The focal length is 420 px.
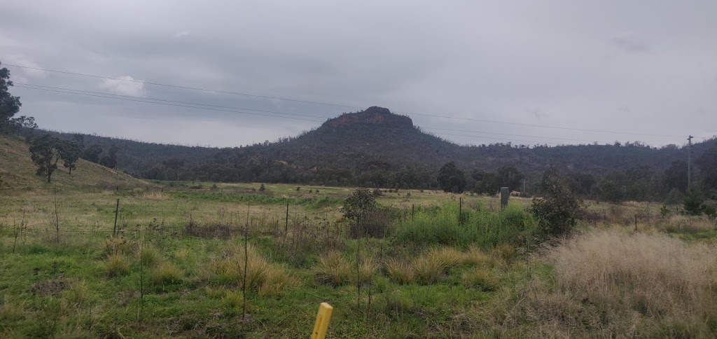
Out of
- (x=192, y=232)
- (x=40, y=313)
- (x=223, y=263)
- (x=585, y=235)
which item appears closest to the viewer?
(x=40, y=313)

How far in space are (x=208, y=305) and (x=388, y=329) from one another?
7.75ft

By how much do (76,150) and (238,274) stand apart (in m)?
56.1

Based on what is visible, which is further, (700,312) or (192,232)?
(192,232)

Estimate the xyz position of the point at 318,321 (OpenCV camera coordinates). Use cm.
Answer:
(-29, 108, 296)

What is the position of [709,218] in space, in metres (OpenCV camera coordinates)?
(16.81, 2.33, 20.03)

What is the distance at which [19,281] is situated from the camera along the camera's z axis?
610cm

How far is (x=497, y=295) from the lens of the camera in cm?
614

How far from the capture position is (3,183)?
34312mm

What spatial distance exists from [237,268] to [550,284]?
16.3ft

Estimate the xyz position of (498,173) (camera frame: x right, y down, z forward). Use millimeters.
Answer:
(20127, 555, 60281)

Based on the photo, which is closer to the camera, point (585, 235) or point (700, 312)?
point (700, 312)

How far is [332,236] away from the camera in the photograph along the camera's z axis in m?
10.4

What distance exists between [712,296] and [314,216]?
60.2 ft

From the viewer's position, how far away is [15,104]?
58.6 meters

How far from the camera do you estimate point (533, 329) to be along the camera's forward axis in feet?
16.4

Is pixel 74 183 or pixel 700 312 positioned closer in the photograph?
pixel 700 312

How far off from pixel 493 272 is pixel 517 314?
2.11 m

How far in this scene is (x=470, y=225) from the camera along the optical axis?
36.9 ft

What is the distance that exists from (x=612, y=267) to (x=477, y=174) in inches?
2312

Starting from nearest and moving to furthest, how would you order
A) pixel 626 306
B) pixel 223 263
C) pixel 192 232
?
pixel 626 306
pixel 223 263
pixel 192 232

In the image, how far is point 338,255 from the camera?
7871 millimetres

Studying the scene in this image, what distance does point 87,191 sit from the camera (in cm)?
3997
